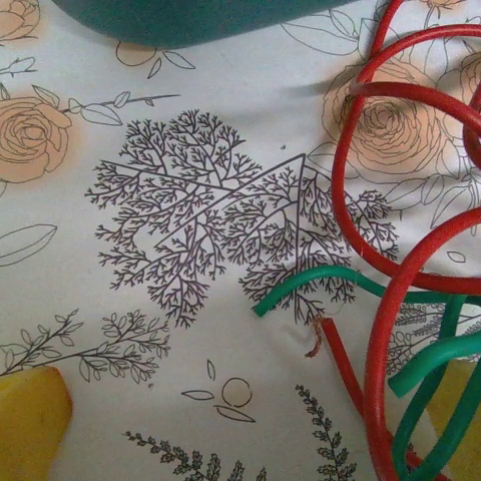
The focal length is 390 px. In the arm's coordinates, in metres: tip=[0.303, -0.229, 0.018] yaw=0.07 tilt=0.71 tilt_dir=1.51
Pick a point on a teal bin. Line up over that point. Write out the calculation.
Teal bin: pixel (167, 24)
Going straight down, the gripper lands at: (240, 382)
Error right in the image ≈ -0.019 m
Error up in the image ≈ 0.089 m
Image right, in the arm's axes = (cos(yaw), sin(yaw)) = (cos(0.07), sin(0.07)) = (0.998, 0.070)
Image up, in the arm's axes = (-sin(yaw), cos(yaw)) = (-0.070, 0.998)
Move = error right · image right + error up · image up = -0.019 · (0.998, 0.070) + 0.089 · (-0.070, 0.998) = (-0.025, 0.087) m
Goal = tip + move = (0.303, -0.229) + (-0.025, 0.087) = (0.278, -0.142) m
Distance to move = √((-0.025)² + 0.087²) = 0.091 m
Lined up to begin with (within 0.02 m)? 0.091 ≥ 0.02, so no
